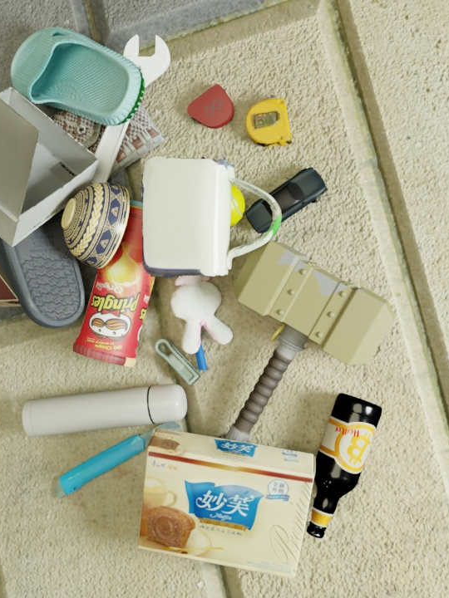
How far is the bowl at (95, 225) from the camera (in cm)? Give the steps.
Edges: (95, 182), (95, 268)
True size parallel to the image plane ≈ 11.2 cm
Size in the image = 268 − 182 = 86 px
Focal length ≈ 760 px
Depth = focal length × true size / size in the image = 760 × 11.2 / 86 = 99.0 cm
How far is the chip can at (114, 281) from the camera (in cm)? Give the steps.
Edges: (140, 202), (94, 358)
True size parallel to the image plane ≈ 22.1 cm
Size in the image = √((140 − 94)² + (358 − 202)²) = 163 px
Depth = focal length × true size / size in the image = 760 × 22.1 / 163 = 103.0 cm
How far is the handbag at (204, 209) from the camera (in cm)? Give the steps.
Edges: (143, 216), (281, 216)
True size parallel to the image plane ≈ 17.3 cm
Size in the image = 281 − 143 = 138 px
Depth = focal length × true size / size in the image = 760 × 17.3 / 138 = 95.3 cm
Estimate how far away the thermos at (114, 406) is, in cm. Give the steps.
Edges: (21, 419), (187, 401)
True size parallel to the image plane ≈ 22.7 cm
Size in the image = √((187 − 21)² + (419 − 401)²) = 167 px
Depth = focal length × true size / size in the image = 760 × 22.7 / 167 = 103.3 cm
